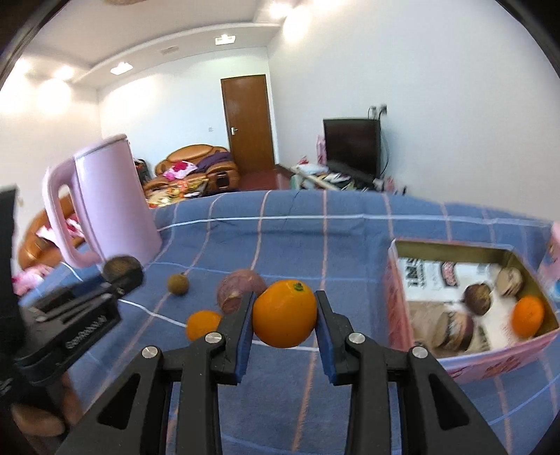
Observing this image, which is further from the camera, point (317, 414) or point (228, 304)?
point (228, 304)

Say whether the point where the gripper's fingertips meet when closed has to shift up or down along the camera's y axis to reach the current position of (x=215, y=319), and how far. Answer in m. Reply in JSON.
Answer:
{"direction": "down", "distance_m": 0.032}

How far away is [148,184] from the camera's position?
2.73m

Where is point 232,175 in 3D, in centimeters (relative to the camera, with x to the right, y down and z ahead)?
(-74.7, -98.2, 307.5)

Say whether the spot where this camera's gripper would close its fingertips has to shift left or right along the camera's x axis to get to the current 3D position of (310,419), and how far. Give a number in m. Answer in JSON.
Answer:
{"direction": "right", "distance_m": 0.018}

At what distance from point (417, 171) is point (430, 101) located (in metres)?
0.48

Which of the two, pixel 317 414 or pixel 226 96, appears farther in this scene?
pixel 226 96

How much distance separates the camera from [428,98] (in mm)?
830

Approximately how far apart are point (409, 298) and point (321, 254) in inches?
4.84

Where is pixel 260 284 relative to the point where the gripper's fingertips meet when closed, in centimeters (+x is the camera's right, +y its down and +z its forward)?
(-2.1, 0.3, 6.4)

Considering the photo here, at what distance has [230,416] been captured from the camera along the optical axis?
115mm

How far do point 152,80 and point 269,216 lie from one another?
4608 millimetres

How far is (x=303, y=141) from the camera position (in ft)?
9.15

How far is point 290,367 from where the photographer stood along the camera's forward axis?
0.501 ft

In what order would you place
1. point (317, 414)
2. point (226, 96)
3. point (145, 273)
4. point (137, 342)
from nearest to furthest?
1. point (317, 414)
2. point (137, 342)
3. point (145, 273)
4. point (226, 96)

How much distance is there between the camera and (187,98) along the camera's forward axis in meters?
3.13

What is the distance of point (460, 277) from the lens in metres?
0.20

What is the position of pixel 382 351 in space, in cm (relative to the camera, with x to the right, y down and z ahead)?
(3.6, 4.0, 6.4)

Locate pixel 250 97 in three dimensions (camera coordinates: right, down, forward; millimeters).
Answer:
(-622, -2811, 3487)

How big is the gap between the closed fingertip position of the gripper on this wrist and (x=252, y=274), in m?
0.07

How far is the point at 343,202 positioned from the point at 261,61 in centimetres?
457.5

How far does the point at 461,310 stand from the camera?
16.3 centimetres

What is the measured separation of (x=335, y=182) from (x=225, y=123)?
3043mm

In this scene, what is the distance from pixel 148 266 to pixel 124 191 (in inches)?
4.98

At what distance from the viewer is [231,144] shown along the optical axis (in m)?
3.81

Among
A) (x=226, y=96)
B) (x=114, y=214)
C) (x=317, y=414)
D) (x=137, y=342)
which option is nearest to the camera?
(x=317, y=414)

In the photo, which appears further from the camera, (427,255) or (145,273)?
(145,273)
